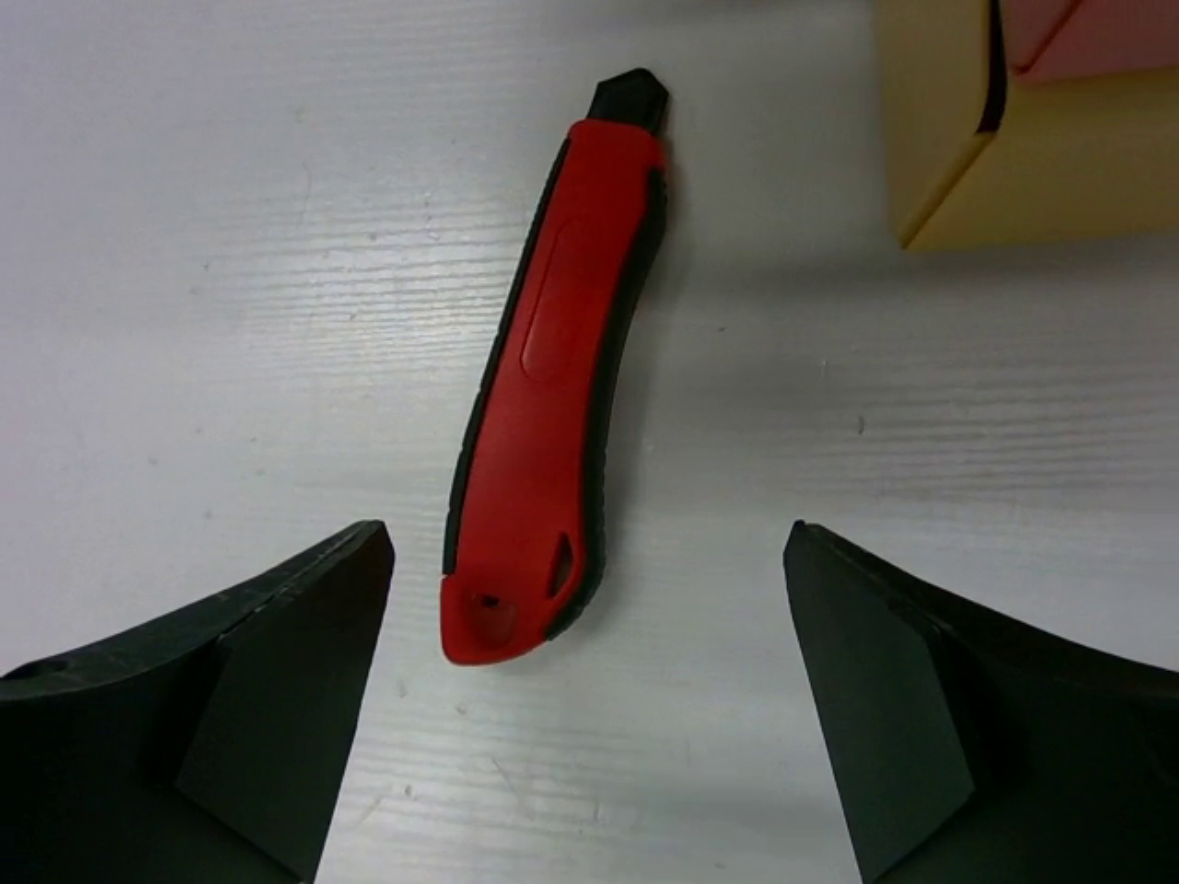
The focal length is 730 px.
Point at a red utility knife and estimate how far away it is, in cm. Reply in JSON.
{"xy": [525, 538], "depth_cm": 17.4}
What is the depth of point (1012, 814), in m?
0.068
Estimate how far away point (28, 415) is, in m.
0.223
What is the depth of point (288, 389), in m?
0.208
